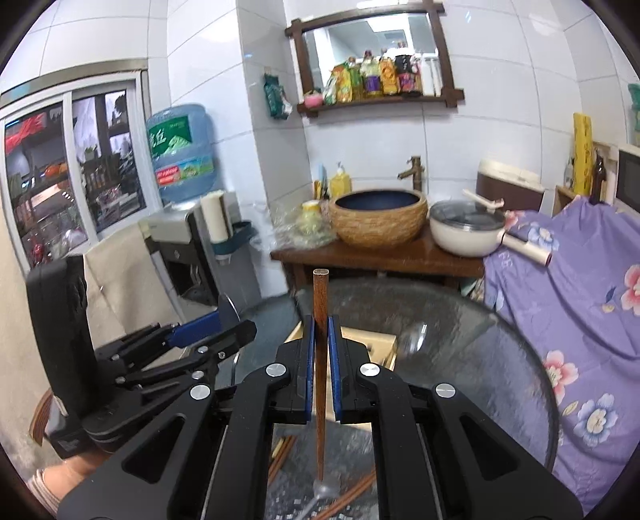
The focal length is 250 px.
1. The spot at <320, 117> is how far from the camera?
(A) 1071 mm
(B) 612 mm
(A) 1071 mm
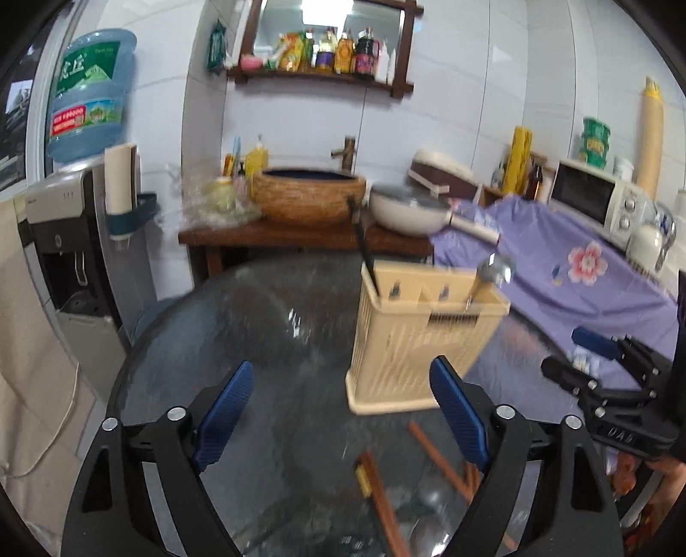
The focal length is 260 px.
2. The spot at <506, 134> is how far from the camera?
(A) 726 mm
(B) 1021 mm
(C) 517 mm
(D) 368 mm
(B) 1021 mm
